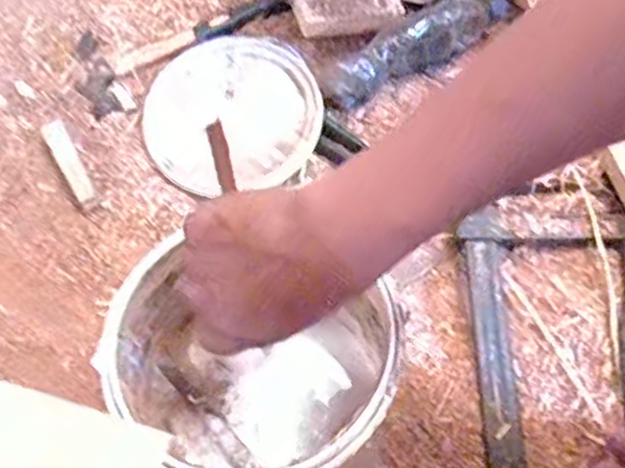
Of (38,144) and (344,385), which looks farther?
(38,144)

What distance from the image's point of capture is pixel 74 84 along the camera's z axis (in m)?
0.751

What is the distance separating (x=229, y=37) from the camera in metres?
0.769

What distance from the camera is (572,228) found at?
2.159ft

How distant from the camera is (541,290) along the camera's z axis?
650 millimetres

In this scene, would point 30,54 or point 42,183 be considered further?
point 30,54

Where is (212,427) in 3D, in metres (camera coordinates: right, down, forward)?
(-0.072, 0.139, 0.515)

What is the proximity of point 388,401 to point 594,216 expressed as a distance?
35.2cm

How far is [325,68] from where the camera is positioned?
76.7cm

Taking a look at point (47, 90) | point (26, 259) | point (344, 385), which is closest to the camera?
point (344, 385)

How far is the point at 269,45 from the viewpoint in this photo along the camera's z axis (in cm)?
76.9

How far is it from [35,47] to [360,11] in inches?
14.43

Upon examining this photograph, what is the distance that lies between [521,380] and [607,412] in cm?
7.1

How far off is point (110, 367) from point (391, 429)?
0.254 meters

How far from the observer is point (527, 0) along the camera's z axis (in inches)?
30.93

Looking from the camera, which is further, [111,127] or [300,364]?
[111,127]

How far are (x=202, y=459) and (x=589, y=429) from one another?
0.309 metres

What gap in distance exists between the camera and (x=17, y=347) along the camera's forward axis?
2.085ft

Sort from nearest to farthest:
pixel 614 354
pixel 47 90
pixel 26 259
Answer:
pixel 614 354 → pixel 26 259 → pixel 47 90

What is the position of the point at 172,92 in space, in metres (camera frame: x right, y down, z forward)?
(-0.146, -0.148, 0.752)

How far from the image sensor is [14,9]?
839 mm

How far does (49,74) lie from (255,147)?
0.249 metres

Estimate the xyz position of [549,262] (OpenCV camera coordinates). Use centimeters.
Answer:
(22.0, 2.7, 66.7)
